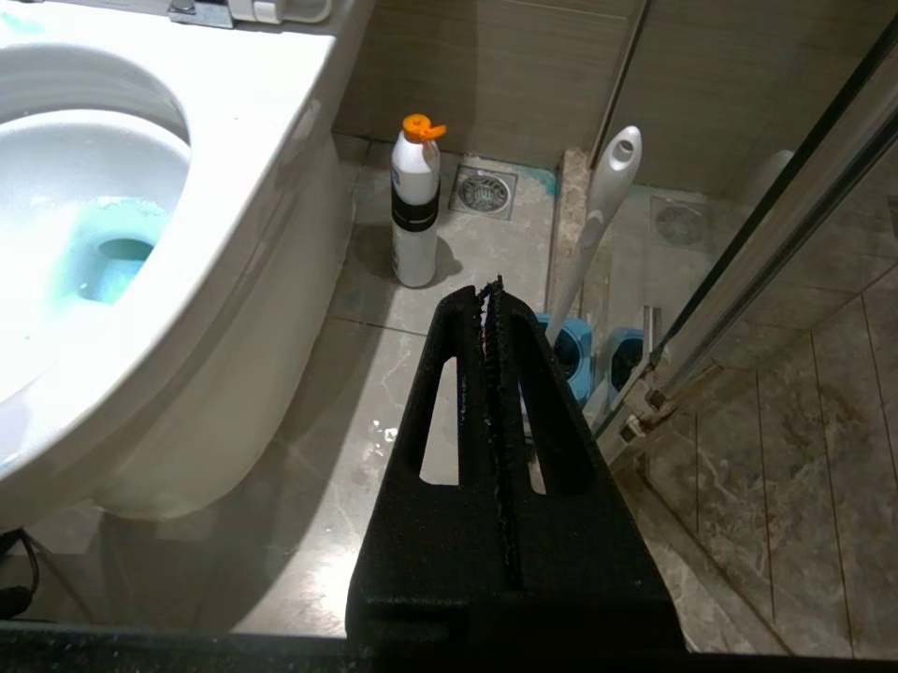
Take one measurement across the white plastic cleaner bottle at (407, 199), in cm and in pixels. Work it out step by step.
Actual span ≈ 5.7 cm
Opposite edges: (391, 198), (437, 202)
Span in pixels = sqrt((437 - 391)^2 + (202 - 198)^2) = 46 px
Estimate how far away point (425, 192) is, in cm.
71.7
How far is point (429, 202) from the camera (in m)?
0.73
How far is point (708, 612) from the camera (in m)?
0.64
